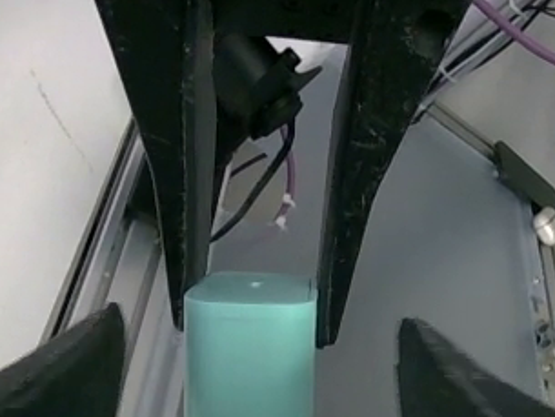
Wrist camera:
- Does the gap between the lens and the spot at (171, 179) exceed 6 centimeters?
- yes
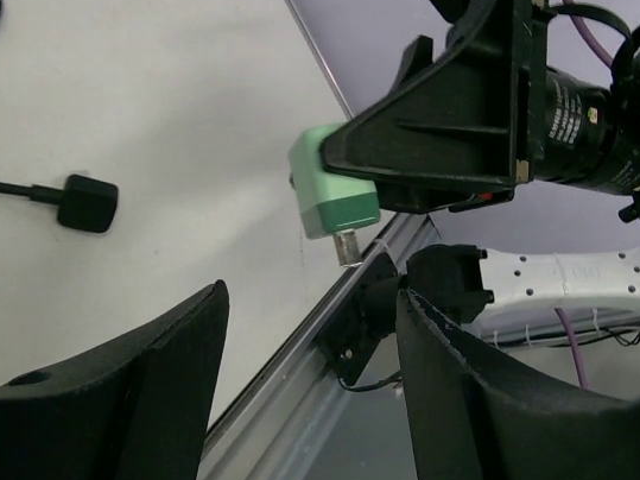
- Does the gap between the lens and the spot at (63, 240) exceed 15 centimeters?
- yes
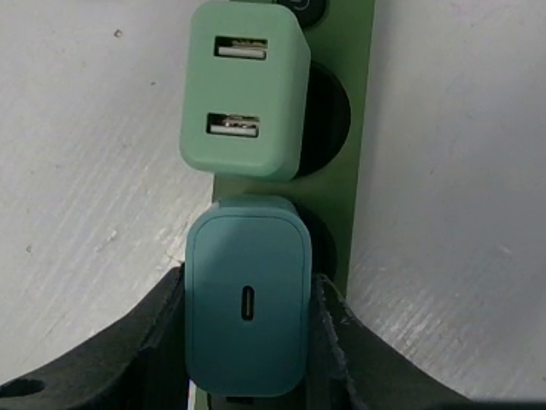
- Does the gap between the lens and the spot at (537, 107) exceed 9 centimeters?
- yes
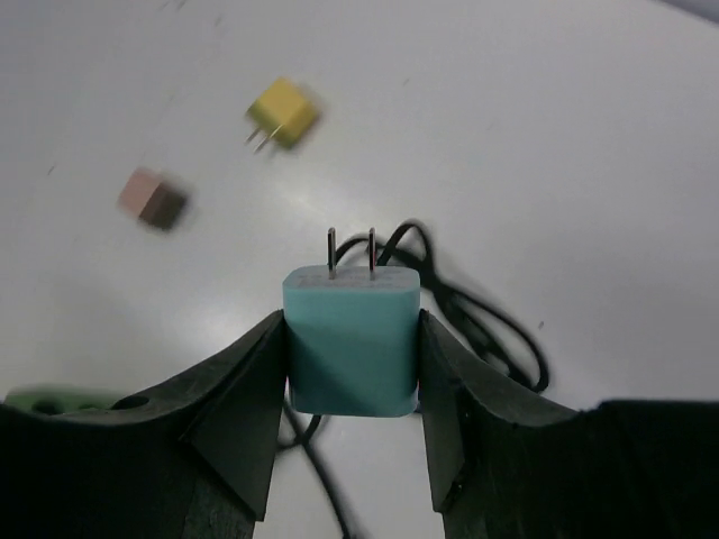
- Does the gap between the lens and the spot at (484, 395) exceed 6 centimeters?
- yes
